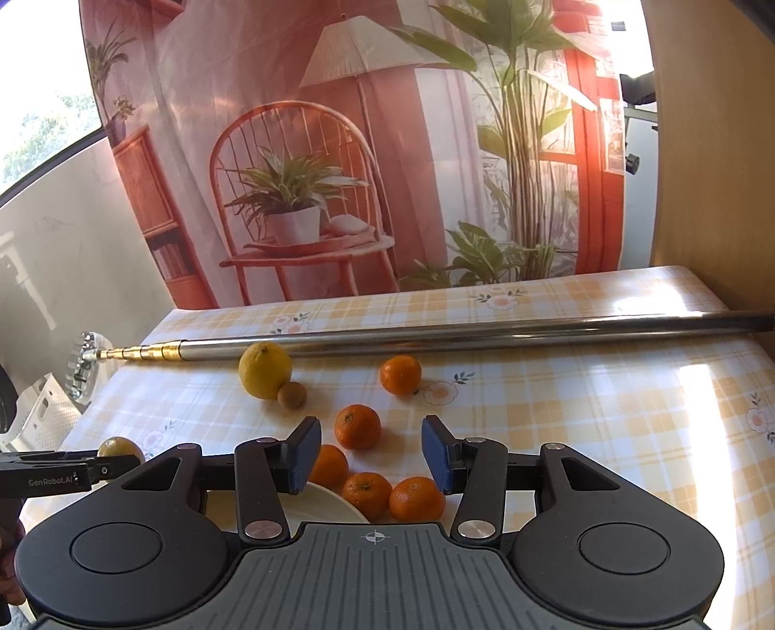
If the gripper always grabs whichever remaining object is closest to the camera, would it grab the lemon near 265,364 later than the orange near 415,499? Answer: Yes
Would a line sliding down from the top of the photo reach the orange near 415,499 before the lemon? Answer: No
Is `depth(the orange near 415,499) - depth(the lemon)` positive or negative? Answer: Negative
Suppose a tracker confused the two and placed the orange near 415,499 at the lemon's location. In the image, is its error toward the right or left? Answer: Left
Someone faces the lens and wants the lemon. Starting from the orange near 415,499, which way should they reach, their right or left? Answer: Right
